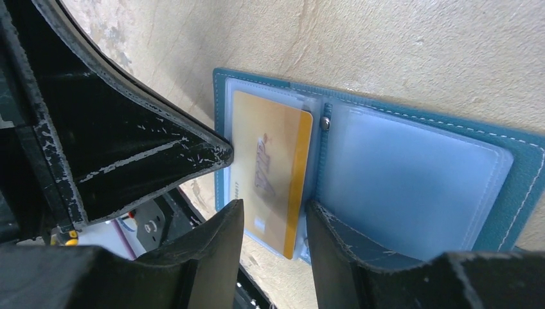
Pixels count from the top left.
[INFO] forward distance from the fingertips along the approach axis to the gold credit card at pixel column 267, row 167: 0.020 metres
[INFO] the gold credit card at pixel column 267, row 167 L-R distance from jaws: Left by 0.004 metres
